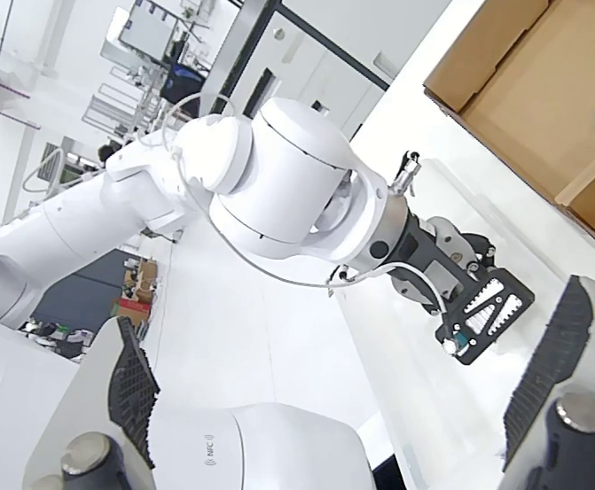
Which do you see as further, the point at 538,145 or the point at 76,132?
the point at 76,132

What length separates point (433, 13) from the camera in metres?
0.984

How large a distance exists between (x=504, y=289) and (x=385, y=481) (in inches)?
17.73

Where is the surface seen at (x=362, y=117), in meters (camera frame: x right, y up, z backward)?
(0.151, 0.319, -1.096)

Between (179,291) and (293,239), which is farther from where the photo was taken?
(179,291)

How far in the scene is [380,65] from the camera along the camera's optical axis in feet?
3.377

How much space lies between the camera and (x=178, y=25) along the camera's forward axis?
4412 millimetres

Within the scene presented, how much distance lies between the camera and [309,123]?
0.298 metres

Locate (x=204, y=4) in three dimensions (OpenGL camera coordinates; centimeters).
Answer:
(-88.1, 221.6, -428.5)

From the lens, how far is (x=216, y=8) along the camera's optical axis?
424.8cm

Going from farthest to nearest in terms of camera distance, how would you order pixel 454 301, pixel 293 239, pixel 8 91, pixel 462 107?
pixel 8 91, pixel 462 107, pixel 293 239, pixel 454 301

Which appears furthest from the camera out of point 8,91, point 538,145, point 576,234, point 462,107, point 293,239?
point 8,91

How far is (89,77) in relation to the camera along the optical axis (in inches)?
227.95

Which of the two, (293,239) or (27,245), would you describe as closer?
(293,239)

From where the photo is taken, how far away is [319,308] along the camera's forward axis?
2.193 meters

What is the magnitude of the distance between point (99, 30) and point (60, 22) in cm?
47.9

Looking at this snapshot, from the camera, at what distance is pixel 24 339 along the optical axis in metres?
0.468

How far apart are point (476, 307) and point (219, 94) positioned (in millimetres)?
866

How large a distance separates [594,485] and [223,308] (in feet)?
11.382

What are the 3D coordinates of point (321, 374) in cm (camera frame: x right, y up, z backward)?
(8.2, -60.7, -194.7)

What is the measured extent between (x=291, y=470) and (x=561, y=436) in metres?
0.481

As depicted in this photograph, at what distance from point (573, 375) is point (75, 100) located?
22.419 ft

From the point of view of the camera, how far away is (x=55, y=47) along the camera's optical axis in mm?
5695
